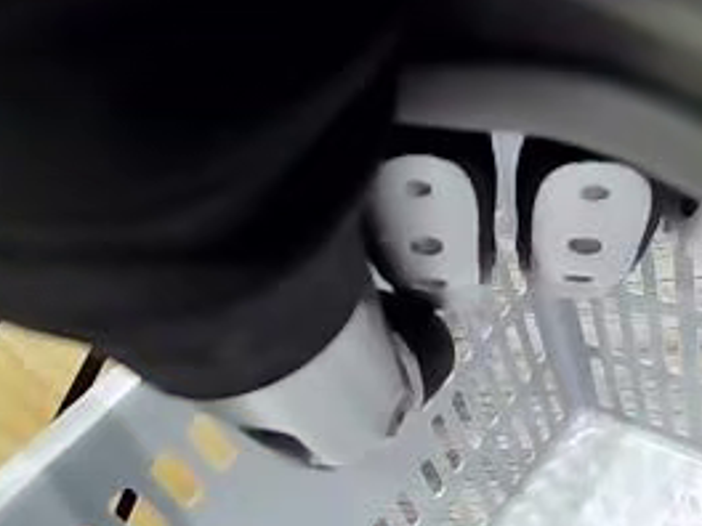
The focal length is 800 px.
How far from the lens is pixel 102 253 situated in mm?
66

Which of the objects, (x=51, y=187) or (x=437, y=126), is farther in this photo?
(x=437, y=126)

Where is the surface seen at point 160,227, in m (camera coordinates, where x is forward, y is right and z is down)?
(0.065, -0.015, -0.003)

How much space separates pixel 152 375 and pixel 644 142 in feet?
0.177

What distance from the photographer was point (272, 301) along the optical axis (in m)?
0.075

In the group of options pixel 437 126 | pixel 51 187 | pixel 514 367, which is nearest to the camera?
pixel 51 187

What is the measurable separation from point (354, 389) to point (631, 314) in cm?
24.8

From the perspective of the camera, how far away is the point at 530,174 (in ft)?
0.298

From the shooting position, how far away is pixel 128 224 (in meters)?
0.064

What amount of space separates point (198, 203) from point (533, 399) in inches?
12.03

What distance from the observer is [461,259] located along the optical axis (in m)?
0.099

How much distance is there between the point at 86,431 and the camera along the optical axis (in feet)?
0.636

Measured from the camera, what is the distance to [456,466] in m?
0.319

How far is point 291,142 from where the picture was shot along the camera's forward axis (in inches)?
2.54

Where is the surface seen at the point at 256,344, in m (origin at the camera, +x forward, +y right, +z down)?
(0.079, -0.009, 0.008)

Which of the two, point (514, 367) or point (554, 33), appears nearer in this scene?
point (554, 33)

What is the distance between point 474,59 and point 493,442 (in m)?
0.283

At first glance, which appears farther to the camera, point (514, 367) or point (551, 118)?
point (514, 367)

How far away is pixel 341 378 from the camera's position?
0.092m

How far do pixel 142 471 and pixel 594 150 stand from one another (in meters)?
0.164

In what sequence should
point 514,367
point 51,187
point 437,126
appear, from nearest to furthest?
point 51,187, point 437,126, point 514,367

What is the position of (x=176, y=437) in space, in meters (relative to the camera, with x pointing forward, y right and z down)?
(0.213, -0.045, 0.046)
